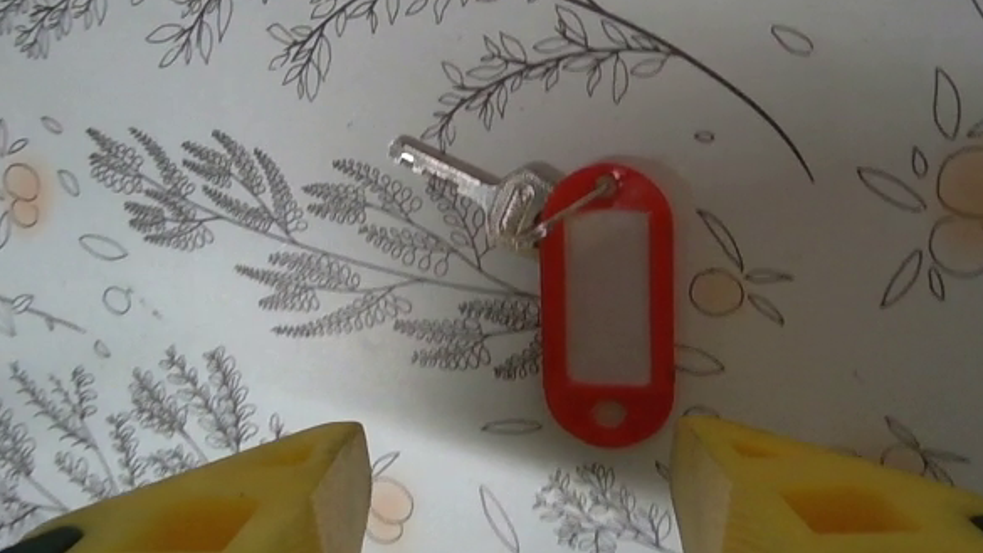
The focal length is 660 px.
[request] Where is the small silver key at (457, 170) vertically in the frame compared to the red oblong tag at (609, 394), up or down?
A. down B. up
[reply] B.
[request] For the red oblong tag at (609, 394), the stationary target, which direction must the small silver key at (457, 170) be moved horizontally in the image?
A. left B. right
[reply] B.
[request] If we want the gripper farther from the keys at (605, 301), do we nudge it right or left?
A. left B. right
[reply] A.
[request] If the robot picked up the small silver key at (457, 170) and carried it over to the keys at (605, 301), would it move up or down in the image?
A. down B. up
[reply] A.
